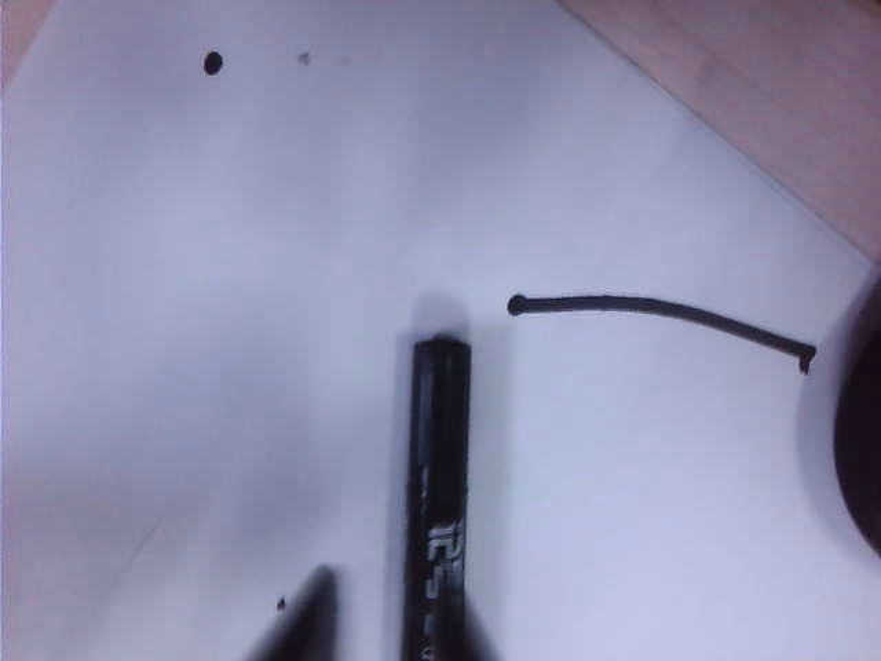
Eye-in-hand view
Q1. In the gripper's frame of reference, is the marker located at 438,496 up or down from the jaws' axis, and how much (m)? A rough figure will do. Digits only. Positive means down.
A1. 0.04

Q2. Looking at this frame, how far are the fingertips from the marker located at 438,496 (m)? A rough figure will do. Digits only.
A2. 0.06

